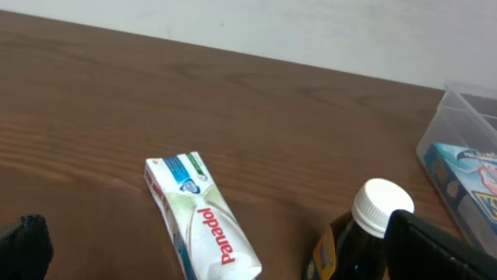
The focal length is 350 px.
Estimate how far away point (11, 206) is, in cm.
28.6
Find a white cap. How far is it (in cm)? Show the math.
Pixel: (382, 197)
Opposite edges: (360, 226), (399, 186)
Size in the image = √((399 - 360)² + (226 - 186)²) = 56 px
True size ≈ 3.5 cm
Distance = focal length × true size / size in the image = 350 × 3.5 / 56 = 21.9 cm
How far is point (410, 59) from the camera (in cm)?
61.5
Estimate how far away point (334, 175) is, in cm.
39.2
